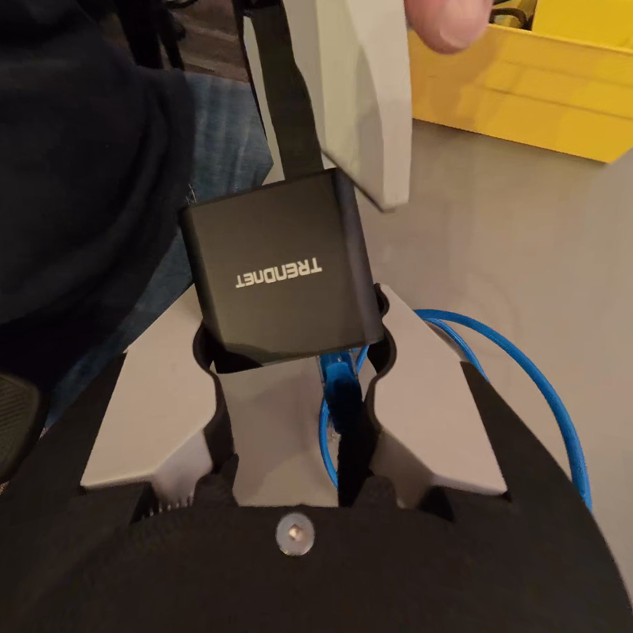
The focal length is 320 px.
Let me know the depth of point (621, 68). 276 millimeters
I'd like the distance from the camera to point (338, 148). 73 millimeters
Work out how far point (116, 598) is from the camera's viewpoint. 41 millimeters
What's the as-the-crow-flies distance from point (116, 598) to point (465, 58)? 410 millimeters
